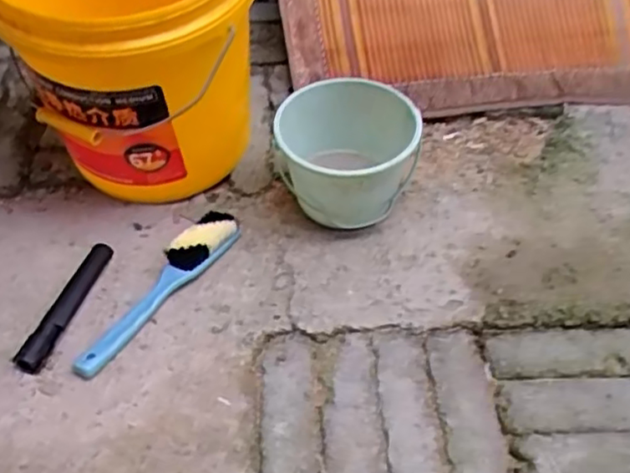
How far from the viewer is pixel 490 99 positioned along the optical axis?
0.90 metres

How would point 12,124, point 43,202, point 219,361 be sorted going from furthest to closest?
1. point 12,124
2. point 43,202
3. point 219,361

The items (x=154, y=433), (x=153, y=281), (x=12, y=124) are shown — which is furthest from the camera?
(x=12, y=124)

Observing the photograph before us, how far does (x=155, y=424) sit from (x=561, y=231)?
1.598 feet

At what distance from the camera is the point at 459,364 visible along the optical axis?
0.62 metres

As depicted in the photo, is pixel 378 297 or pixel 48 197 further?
pixel 48 197

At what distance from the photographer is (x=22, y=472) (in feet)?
1.73

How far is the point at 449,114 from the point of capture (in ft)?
2.96

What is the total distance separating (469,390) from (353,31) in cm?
59.2

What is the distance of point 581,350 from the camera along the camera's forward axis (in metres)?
0.63

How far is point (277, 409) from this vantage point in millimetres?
583

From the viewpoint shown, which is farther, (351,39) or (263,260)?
(351,39)

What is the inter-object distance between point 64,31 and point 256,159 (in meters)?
0.31

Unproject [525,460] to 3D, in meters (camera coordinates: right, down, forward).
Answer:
(0.181, 0.192, 0.556)

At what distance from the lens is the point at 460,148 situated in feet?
2.81

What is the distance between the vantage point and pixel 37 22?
1.881ft

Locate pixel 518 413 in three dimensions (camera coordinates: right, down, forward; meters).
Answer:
(0.185, 0.161, 0.588)

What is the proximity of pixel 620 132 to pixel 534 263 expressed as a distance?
0.32 meters

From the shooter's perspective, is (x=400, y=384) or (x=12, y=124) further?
(x=12, y=124)

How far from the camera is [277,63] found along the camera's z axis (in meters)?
0.95

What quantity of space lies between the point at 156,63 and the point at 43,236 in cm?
25.7

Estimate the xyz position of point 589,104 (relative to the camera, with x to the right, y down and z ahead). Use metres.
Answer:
(0.393, -0.189, 0.925)

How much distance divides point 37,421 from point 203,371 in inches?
5.88
